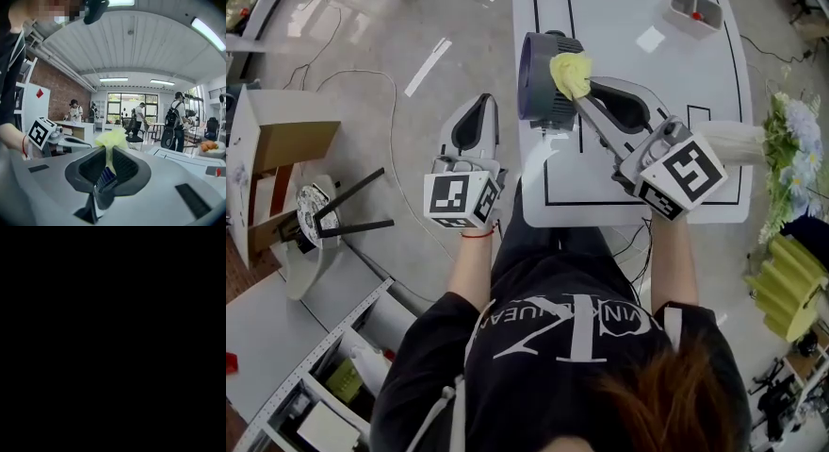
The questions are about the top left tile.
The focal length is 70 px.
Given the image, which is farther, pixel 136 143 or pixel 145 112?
pixel 145 112

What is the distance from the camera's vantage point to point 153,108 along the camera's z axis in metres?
4.058

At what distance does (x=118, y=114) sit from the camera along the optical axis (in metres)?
4.234

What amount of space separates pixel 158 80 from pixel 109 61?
6.752 feet

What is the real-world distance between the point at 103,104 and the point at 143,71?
2.852 m

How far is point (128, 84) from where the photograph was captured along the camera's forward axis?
378.0 cm

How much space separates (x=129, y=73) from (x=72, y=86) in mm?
2486

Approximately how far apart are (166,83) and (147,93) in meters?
1.686

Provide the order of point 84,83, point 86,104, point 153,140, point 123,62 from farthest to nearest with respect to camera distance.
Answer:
point 86,104 > point 84,83 > point 153,140 > point 123,62

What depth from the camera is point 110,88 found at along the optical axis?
412.5cm

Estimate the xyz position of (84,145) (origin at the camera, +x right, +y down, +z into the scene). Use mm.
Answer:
(-88, 100, 184)

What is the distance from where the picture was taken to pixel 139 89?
3.875 metres

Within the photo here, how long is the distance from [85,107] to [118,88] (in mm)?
2312

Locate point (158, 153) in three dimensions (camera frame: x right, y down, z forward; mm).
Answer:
(337, 290, 385)

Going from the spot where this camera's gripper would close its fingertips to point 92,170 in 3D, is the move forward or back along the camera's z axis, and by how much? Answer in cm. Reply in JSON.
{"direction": "back", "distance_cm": 3.5}

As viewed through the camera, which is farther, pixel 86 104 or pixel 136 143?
pixel 86 104

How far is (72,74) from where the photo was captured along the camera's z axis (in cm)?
208.3

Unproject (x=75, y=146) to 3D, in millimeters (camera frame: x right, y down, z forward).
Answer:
(-105, 95, 163)

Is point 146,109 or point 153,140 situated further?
point 146,109

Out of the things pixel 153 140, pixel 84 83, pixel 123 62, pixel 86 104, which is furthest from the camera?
pixel 86 104

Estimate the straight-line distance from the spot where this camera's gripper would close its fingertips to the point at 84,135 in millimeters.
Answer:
1546

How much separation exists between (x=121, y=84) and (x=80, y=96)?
7.966 ft

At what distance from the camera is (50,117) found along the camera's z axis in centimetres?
159.1

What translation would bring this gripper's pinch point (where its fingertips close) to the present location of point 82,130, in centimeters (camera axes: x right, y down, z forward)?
(-69.1, 34.9, 130.5)

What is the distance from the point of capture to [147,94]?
13.348 feet

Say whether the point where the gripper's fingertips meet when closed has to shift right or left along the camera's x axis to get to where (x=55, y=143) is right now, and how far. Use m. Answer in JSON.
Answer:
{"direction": "left", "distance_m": 0.136}

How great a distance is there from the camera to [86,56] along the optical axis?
166.3 centimetres
